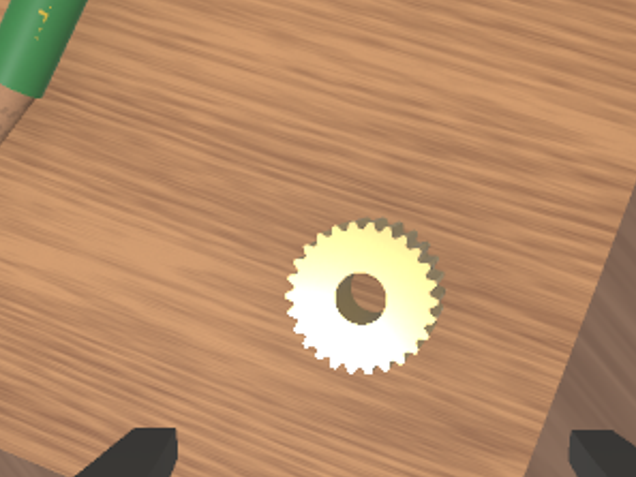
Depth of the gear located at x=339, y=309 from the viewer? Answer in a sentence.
Along the camera's viewing axis, the gear located at x=339, y=309 is 8.2 inches out.
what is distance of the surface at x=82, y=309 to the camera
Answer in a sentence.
Looking through the camera, the surface at x=82, y=309 is about 9.7 inches away.
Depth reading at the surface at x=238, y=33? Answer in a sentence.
The distance from the camera to the surface at x=238, y=33 is 9.0 inches.
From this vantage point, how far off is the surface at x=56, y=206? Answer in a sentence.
Seen from the camera, the surface at x=56, y=206 lies at a depth of 9.7 inches.
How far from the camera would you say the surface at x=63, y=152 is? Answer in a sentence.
The distance from the camera to the surface at x=63, y=152 is 9.6 inches.
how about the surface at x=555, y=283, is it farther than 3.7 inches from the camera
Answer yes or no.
yes
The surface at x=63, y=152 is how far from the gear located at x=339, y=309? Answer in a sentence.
The straight-line distance between the gear located at x=339, y=309 and the surface at x=63, y=152 is 3.9 inches.
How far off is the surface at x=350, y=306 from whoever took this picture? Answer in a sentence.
The surface at x=350, y=306 sits 8.6 inches from the camera.
